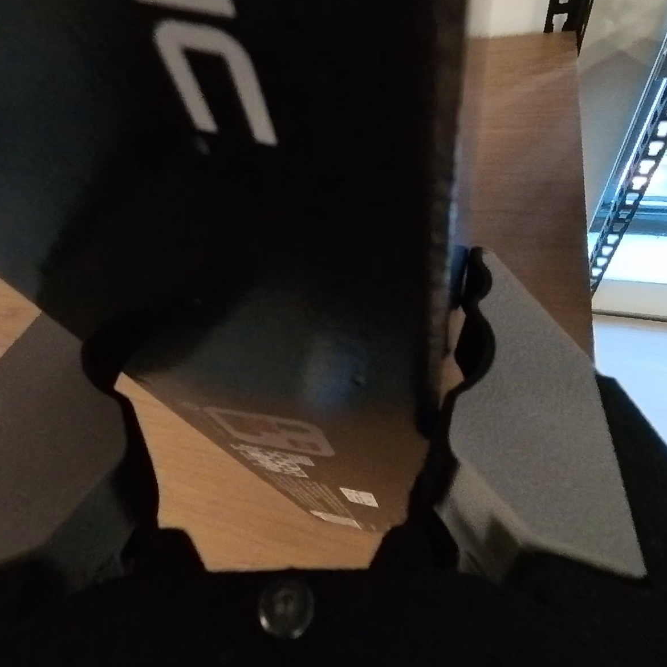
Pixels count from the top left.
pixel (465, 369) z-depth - 10.7cm
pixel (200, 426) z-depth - 12.5cm
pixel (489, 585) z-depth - 5.7cm
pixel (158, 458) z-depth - 33.7cm
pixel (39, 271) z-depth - 6.7cm
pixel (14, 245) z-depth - 6.2cm
